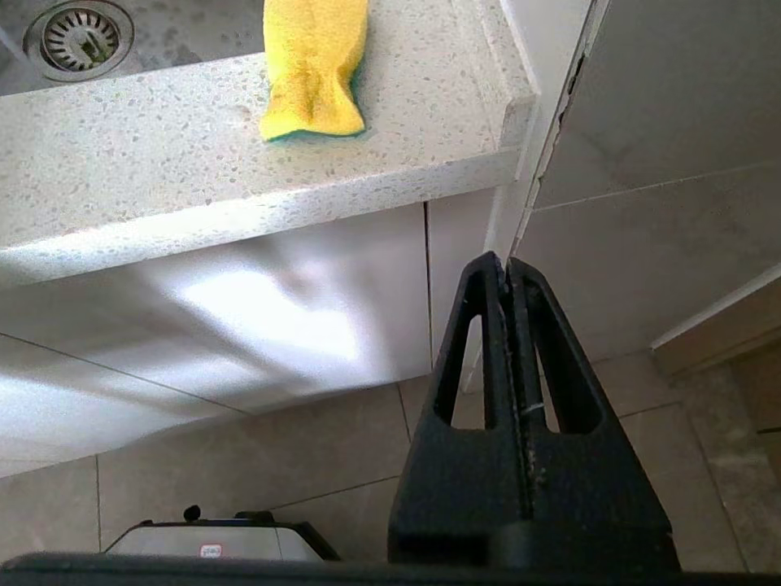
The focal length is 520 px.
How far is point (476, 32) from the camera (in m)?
0.31
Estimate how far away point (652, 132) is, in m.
0.30
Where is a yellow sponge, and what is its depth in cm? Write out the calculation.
Position in the image: (315, 29)
Edge pixels: (267, 68), (354, 71)
Span in pixels = sqrt((354 - 267)^2 + (71 - 68)^2) = 87 px
Physical span: about 5.0 cm
Depth = focal length * physical span / span in pixels = 520 * 5.0 / 87 = 29.9 cm
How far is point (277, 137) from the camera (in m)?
0.30
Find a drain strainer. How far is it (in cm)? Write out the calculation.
Position in the image: (80, 33)
Edge pixels: (24, 40), (131, 40)
Span in pixels = 131 - 24 = 107 px
Physical span: about 12.5 cm
Depth = focal length * physical span / span in pixels = 520 * 12.5 / 107 = 60.7 cm
